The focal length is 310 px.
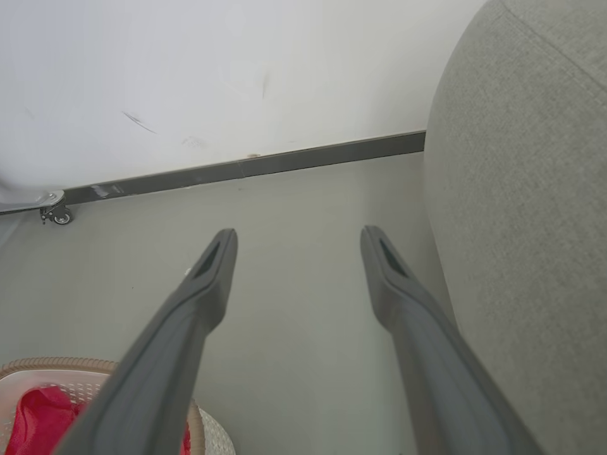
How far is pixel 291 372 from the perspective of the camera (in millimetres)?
401

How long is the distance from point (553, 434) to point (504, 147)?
142 mm

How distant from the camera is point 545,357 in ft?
0.478

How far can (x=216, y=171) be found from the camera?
25.70 inches

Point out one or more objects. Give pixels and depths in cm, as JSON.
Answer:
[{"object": "seat", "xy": [559, 221], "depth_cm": 14.3}, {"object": "caster wheel", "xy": [58, 214], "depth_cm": 67.1}]

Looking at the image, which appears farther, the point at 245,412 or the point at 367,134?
the point at 367,134

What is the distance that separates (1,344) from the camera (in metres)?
0.512

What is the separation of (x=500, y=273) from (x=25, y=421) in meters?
0.462

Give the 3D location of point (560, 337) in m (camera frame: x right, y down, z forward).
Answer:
(0.108, 0.046, 0.138)

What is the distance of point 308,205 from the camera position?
1.897ft

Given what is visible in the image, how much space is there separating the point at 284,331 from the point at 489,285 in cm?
29.6

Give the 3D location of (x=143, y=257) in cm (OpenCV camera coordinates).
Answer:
(-30.1, 5.6, 57.4)

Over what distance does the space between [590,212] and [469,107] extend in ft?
0.415

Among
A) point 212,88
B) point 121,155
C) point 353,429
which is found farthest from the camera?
point 121,155

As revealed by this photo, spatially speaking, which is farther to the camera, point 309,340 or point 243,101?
point 243,101

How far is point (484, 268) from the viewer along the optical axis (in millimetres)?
203

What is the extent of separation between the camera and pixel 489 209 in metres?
0.198

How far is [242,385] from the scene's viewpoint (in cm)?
40.0
